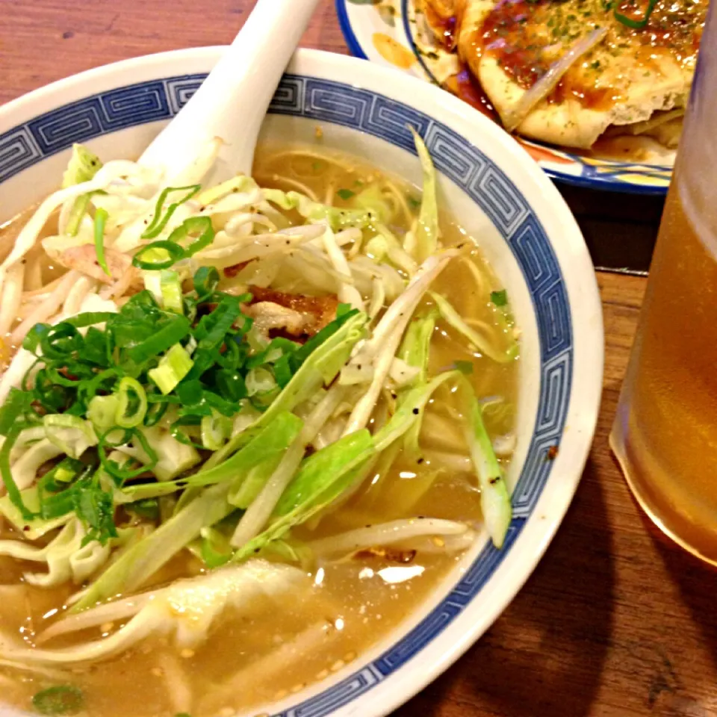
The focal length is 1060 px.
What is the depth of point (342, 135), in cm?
38.3
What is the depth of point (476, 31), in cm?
43.4
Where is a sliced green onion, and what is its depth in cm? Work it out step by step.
Pixel: (101, 239)
Edges: (99, 208), (107, 275)
Apparent span = sqrt((107 - 99)**2 + (275 - 208)**2) = 67 px
True span ~ 2.1 cm
Depth = focal length * true span / apparent span = 1060 * 2.1 / 67 = 33.2 cm
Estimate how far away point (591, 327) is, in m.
0.292
